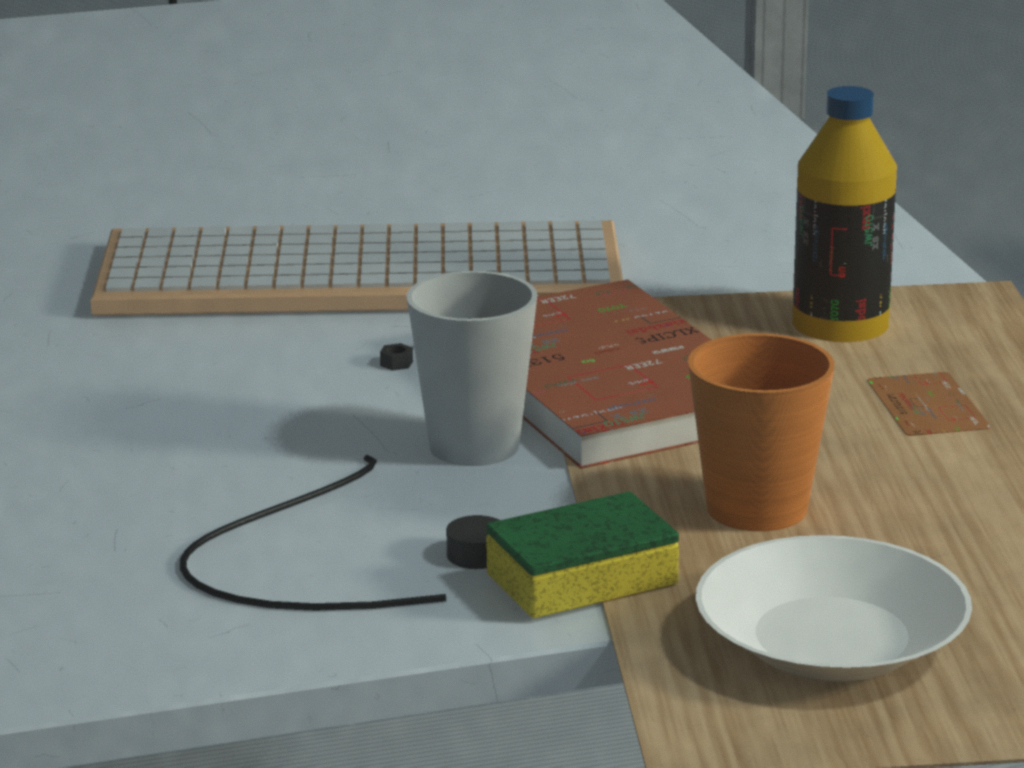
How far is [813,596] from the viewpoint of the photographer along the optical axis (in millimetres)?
1523

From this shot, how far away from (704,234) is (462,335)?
43.1 centimetres

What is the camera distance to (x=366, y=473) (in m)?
1.677

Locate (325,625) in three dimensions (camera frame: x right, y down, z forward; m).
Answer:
(-0.100, 0.129, 1.512)

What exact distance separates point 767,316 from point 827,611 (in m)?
0.414

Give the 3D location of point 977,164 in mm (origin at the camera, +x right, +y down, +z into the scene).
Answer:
(742, -350, 4508)

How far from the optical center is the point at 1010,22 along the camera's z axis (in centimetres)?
520.3

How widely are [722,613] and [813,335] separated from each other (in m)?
0.409

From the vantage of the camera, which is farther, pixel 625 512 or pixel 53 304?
pixel 53 304

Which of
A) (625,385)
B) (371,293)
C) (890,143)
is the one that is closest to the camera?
(625,385)

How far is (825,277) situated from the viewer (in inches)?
72.12

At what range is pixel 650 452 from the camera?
5.565ft

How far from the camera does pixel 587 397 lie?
1.718m

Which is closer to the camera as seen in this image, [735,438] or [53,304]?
[735,438]

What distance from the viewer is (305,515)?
1.631m

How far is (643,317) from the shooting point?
6.006ft

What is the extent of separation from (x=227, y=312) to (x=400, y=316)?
4.58 inches

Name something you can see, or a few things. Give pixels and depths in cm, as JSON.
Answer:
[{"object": "bottle", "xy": [844, 225], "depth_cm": 181.3}, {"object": "nut", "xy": [396, 356], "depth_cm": 181.3}]
